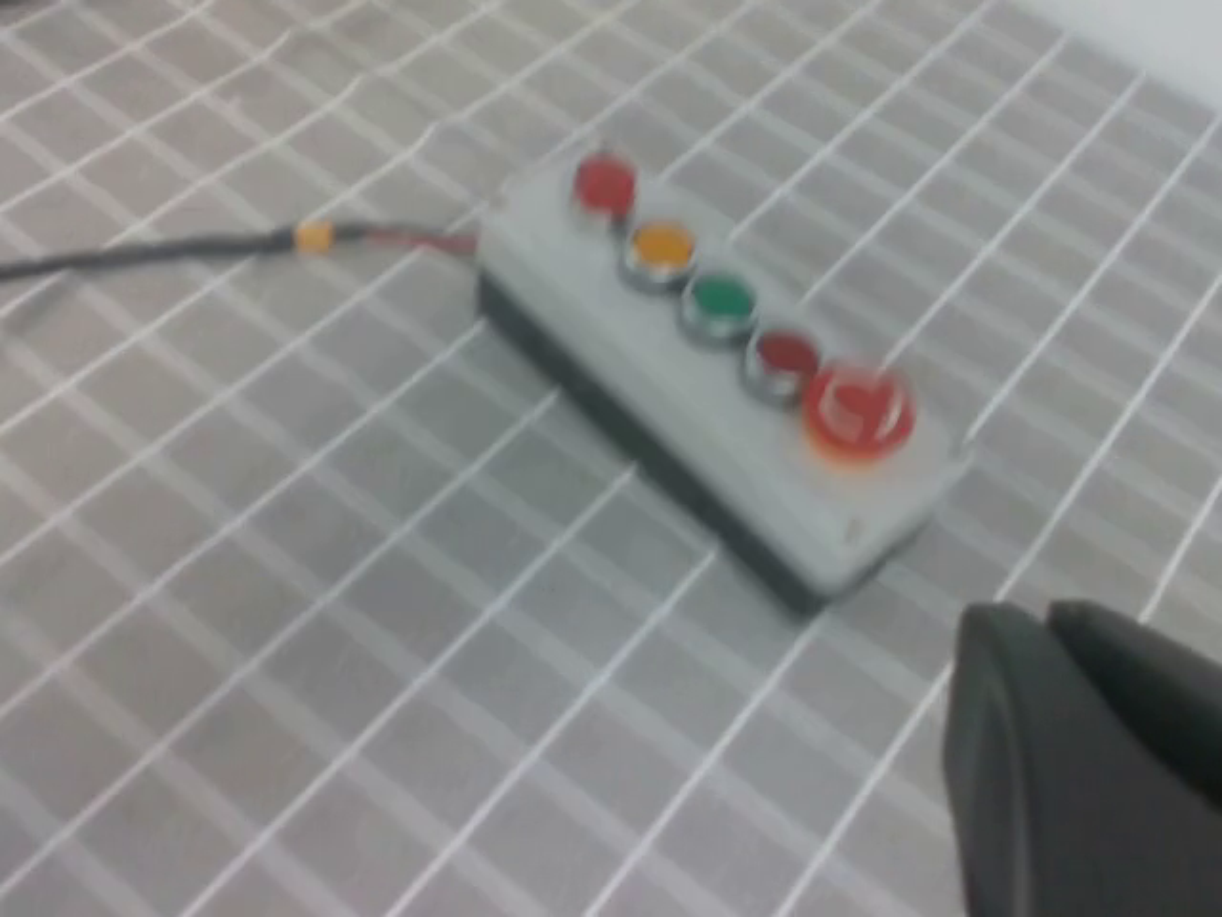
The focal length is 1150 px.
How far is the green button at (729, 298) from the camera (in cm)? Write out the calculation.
Actual span ≈ 2.3 cm
Edges: (692, 298), (753, 298)
Span in the image = 753 - 692 = 61 px
Depth = focal length · actual span / span in the image = 1150 · 2.3 / 61 = 43.4 cm
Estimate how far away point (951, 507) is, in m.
0.48
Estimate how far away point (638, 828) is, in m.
0.39
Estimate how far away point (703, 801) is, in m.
0.40
